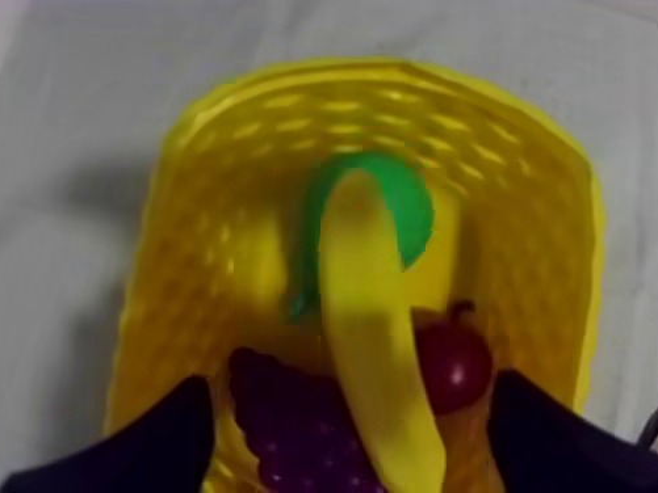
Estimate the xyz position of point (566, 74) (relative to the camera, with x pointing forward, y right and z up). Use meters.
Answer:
(0.325, 0.172, 0.126)

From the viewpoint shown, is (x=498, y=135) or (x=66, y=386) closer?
(x=498, y=135)

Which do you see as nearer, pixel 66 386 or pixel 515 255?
pixel 515 255

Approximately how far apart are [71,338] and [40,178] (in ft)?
0.404

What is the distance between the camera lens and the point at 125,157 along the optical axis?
33.2 centimetres

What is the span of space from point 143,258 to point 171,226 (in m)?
0.024

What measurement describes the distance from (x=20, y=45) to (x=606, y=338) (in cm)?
51.8

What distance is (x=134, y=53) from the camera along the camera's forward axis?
34.8cm

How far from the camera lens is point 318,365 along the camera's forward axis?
280 mm

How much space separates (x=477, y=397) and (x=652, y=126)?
0.807ft

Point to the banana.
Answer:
(367, 328)

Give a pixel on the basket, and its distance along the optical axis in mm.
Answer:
[539, 251], 227 mm

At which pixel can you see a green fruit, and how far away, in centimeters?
(410, 210), 26.4 centimeters

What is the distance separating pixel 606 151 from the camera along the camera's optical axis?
31.6cm

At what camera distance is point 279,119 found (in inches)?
9.55

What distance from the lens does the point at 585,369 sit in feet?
0.601

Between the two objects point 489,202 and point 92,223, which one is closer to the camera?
point 489,202

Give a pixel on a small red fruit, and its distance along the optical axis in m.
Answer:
[455,369], 0.243 m

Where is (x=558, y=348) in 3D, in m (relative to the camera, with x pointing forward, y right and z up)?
(0.201, 0.099, -0.044)

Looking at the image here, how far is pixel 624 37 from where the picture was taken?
1.086ft

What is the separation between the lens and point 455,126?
0.775 ft
